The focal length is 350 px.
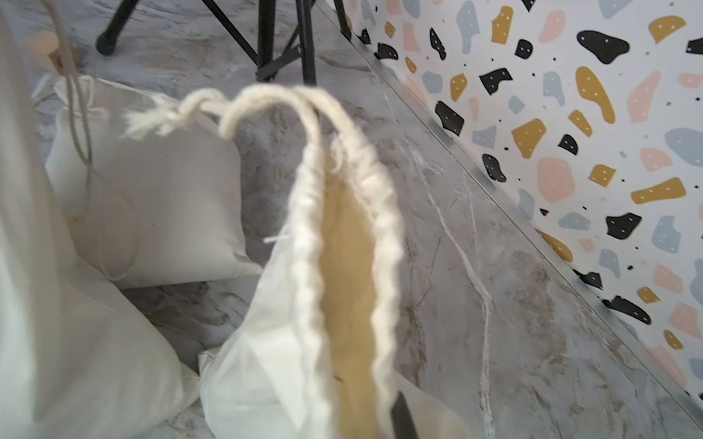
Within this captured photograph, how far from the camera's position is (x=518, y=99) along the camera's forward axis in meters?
0.426

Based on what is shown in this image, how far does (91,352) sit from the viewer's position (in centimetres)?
22.6

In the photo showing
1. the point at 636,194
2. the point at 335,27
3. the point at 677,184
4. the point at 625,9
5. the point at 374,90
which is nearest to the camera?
the point at 625,9

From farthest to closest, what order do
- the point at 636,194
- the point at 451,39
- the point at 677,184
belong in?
the point at 451,39
the point at 636,194
the point at 677,184

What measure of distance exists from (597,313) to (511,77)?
307 millimetres

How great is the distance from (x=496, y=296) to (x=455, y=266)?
0.059 meters

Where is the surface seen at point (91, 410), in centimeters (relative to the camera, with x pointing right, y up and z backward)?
(-15.5, -10.7, -22.7)

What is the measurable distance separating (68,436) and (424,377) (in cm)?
27.5

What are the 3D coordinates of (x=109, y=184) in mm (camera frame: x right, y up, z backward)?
(-180, 25, -278)

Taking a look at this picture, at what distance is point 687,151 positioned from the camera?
314mm

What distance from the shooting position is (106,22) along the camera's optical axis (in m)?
0.477

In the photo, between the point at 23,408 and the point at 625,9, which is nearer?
the point at 23,408

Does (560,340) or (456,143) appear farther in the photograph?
(456,143)

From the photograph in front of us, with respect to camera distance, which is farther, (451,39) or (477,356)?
(451,39)

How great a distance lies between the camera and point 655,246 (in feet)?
1.224

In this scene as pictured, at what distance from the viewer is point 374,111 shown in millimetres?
503

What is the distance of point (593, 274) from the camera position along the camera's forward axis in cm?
44.8

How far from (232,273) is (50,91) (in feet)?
1.007

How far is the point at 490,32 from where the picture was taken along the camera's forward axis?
41.6cm

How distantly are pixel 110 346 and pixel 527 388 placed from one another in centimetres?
37.9

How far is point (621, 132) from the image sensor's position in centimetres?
35.2

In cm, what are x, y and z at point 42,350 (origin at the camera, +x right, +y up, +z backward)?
(-15.4, -6.1, -19.1)

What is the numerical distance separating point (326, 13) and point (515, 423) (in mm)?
600
